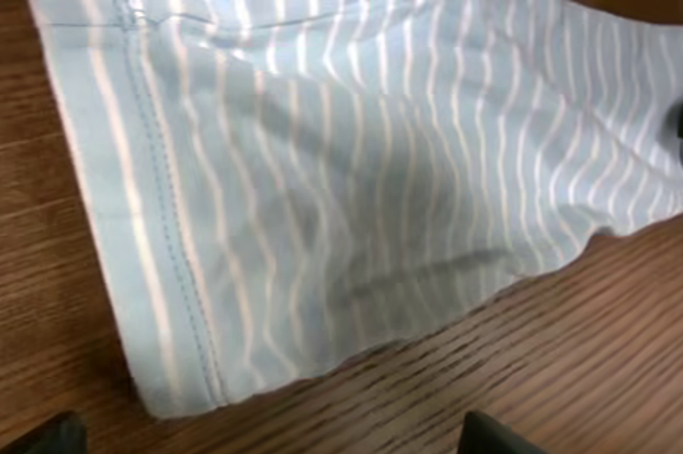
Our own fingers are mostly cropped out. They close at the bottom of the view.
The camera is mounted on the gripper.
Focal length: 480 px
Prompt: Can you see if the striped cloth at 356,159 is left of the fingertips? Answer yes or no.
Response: No.

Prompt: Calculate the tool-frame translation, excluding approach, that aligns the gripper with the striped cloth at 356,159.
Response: Right 2.5 cm / up 3.7 cm.

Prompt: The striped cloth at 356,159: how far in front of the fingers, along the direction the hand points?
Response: 7.7 cm.

